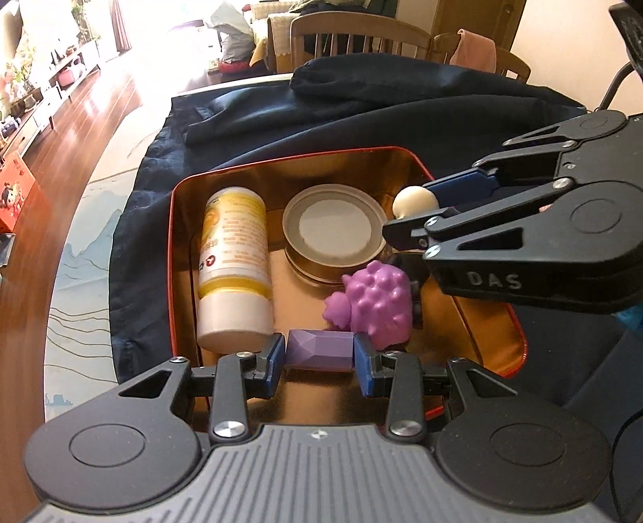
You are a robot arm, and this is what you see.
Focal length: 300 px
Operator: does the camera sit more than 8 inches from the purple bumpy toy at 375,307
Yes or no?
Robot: No
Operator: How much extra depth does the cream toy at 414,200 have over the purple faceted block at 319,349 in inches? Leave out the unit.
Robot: 1.0
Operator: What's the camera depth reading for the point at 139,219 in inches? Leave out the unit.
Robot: 8.9
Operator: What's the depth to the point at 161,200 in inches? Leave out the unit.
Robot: 8.9
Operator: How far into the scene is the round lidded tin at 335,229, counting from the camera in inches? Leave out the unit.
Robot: 8.4
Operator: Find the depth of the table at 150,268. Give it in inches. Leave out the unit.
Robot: 8.5
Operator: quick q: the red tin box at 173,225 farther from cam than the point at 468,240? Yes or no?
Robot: Yes
